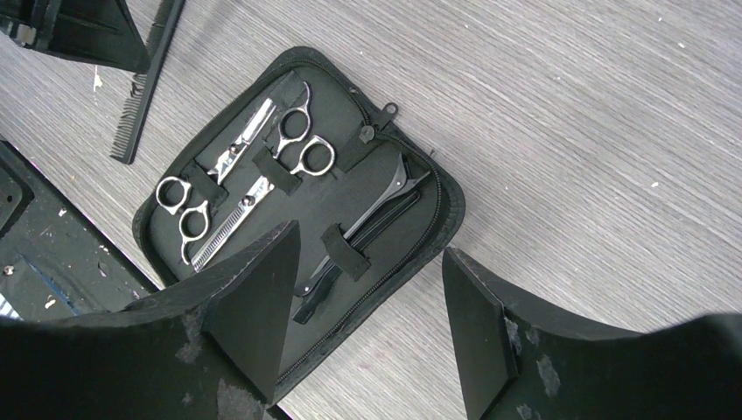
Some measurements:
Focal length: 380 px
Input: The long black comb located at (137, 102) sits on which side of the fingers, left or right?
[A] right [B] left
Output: [B] left
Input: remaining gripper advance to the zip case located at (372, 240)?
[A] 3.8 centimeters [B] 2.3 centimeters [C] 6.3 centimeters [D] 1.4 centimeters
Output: [C] 6.3 centimeters
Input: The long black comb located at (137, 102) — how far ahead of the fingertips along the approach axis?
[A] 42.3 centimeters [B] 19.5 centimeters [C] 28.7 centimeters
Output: [B] 19.5 centimeters
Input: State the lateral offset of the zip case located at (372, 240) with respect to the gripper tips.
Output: Right 0.2 centimeters.
